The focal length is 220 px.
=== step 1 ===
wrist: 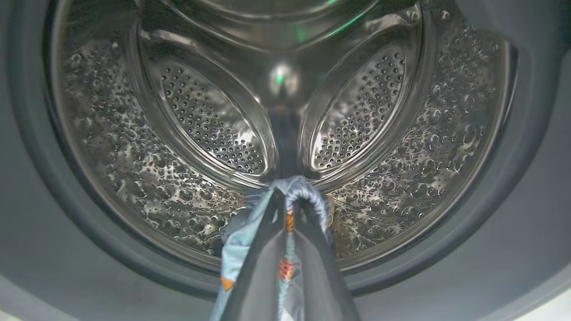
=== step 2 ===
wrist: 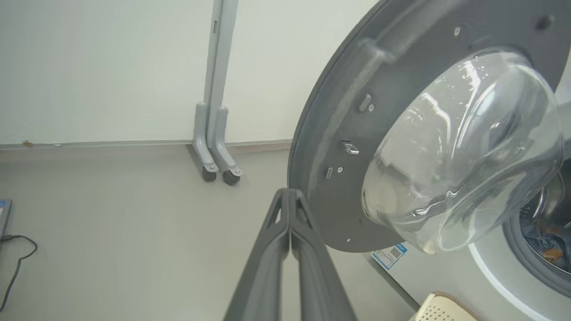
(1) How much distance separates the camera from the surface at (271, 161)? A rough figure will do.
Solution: 77 cm
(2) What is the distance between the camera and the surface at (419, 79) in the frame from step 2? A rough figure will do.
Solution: 13 cm
